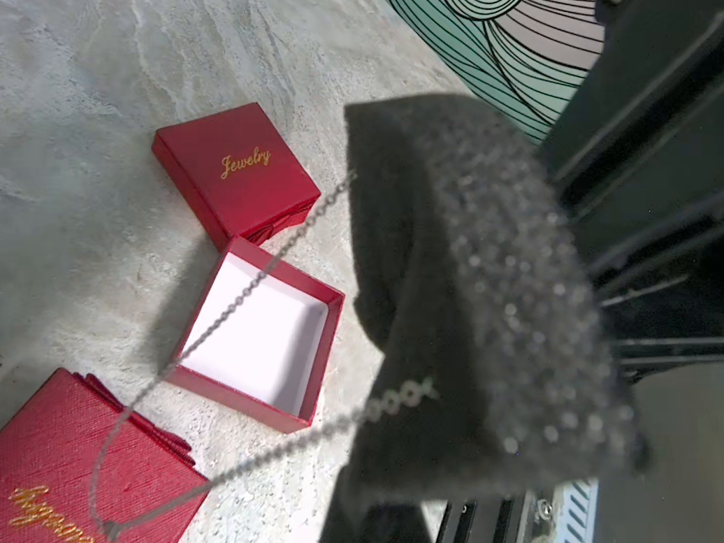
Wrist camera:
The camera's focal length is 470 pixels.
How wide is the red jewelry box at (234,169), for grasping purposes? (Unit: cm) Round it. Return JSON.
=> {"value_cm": 8}
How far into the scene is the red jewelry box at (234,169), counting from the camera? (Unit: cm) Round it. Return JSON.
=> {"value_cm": 32}
